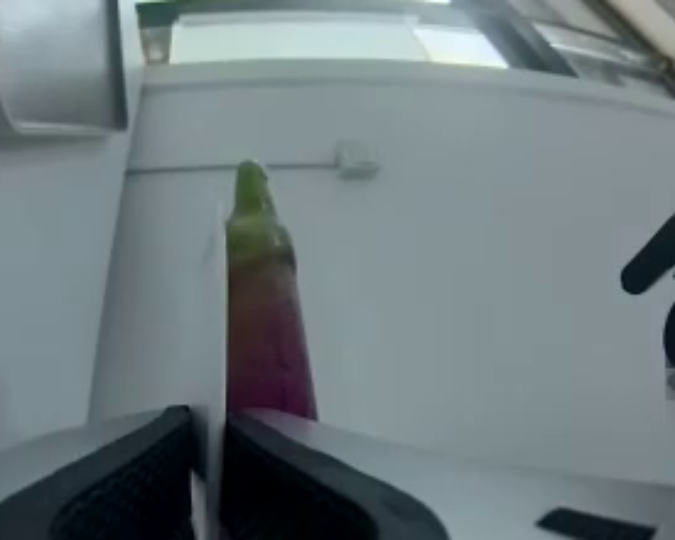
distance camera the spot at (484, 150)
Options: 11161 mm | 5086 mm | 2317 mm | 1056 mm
1056 mm
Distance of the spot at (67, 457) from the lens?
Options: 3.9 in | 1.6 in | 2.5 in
2.5 in
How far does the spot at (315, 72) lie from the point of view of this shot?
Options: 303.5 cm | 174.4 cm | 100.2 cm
100.2 cm
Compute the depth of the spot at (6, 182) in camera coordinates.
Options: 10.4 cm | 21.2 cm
21.2 cm
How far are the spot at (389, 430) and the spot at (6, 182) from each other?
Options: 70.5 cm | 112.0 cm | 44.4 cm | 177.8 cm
70.5 cm
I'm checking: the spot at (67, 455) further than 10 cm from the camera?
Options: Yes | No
No
